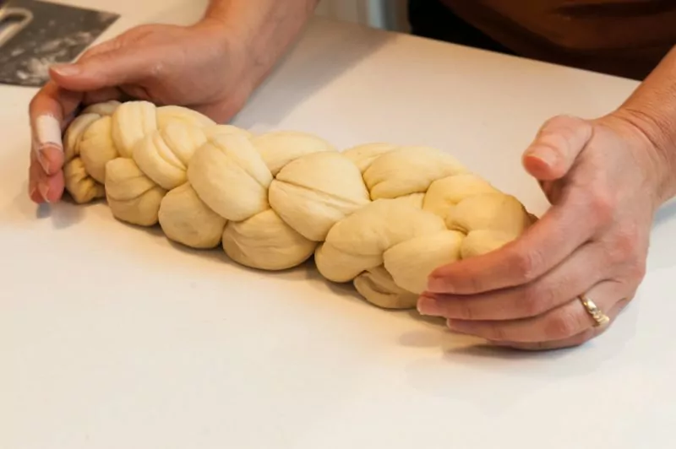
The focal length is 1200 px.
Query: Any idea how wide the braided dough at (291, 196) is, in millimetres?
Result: Around 82 millimetres across.
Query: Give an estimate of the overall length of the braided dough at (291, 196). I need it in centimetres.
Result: 28.0 centimetres or so.
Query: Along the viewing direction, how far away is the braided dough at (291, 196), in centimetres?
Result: Depth: 71.6 centimetres.
